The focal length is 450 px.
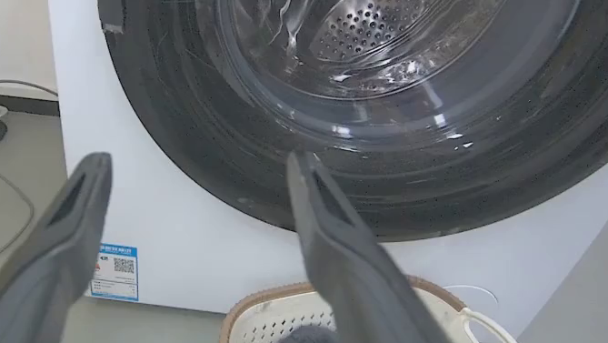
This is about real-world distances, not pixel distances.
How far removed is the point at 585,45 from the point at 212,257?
0.444 meters

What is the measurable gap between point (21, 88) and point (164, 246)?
2.370ft

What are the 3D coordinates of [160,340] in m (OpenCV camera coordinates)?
(-0.204, 0.243, 0.623)

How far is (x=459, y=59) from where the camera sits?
483mm

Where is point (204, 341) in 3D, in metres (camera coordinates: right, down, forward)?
(-0.142, 0.244, 0.638)

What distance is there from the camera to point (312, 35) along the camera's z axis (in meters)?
0.460

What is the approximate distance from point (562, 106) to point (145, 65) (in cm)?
38.0

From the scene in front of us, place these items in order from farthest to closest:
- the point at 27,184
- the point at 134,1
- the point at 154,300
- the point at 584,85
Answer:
the point at 27,184 > the point at 154,300 > the point at 584,85 > the point at 134,1

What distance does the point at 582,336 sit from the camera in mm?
800

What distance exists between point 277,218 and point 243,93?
0.467 feet

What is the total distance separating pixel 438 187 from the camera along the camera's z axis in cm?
48.9

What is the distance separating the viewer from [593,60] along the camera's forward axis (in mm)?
427

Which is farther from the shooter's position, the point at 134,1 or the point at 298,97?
the point at 298,97

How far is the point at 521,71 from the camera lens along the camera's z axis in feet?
1.538

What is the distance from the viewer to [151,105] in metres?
0.403

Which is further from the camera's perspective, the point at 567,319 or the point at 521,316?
the point at 567,319

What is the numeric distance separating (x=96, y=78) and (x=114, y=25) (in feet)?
0.282

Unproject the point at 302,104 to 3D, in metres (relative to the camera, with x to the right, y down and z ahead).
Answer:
(-0.003, -0.073, 0.492)

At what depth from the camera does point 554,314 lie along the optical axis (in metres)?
0.825

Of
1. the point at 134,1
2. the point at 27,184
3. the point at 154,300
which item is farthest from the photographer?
the point at 27,184

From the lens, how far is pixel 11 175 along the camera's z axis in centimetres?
82.9

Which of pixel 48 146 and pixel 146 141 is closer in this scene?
pixel 146 141

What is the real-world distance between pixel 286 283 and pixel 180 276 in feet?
0.466
